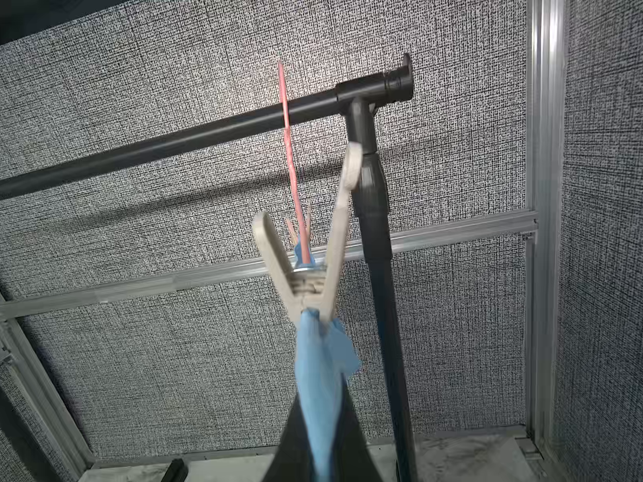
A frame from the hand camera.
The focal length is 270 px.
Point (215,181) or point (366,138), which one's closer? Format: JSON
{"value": "point (366,138)"}

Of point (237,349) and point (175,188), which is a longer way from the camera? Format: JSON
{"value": "point (237,349)"}

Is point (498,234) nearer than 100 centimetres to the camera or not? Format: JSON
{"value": true}

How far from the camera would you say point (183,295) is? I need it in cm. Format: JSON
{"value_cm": 61.2}

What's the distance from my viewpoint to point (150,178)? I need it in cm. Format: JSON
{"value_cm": 53.2}

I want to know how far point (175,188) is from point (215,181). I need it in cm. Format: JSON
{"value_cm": 8.7}

